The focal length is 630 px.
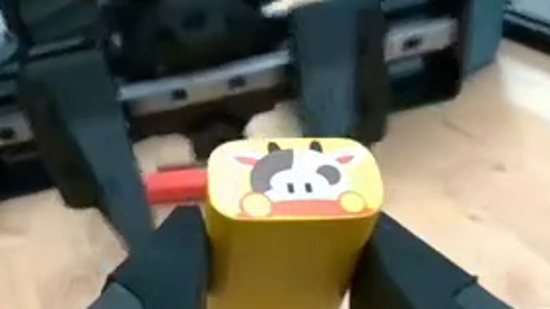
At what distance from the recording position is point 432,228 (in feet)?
1.34

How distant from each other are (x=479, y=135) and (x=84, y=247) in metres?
0.30

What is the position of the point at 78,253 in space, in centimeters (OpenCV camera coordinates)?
(-14.9, 7.5, 46.3)

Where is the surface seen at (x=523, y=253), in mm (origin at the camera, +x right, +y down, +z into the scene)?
(138, 55, 377)

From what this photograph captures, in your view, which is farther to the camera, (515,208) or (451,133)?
(451,133)

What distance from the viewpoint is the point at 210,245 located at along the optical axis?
9.4 cm

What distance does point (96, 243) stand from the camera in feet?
1.53

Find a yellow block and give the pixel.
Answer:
(290,253)

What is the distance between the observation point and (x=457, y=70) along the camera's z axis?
22.7 cm

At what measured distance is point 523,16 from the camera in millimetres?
561

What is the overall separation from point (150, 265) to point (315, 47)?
11.9 centimetres

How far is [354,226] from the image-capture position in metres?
0.09

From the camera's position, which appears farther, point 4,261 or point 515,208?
point 4,261

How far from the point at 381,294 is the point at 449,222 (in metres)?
0.33

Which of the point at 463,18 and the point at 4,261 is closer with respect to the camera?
the point at 463,18

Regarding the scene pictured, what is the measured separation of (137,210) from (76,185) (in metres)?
0.04

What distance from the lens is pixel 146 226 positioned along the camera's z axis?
6.45 inches

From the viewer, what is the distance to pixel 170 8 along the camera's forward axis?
19.6 centimetres
